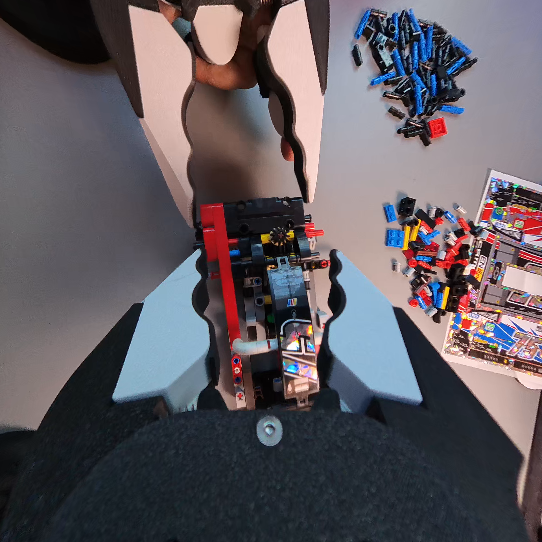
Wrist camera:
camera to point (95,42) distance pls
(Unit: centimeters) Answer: 17.0 cm
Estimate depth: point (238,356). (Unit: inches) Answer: 7.5 in
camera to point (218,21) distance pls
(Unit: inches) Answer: 4.7 in
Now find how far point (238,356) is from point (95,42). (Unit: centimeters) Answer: 26.5 cm
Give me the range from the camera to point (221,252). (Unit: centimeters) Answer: 15.5 cm
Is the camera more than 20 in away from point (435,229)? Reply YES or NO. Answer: NO
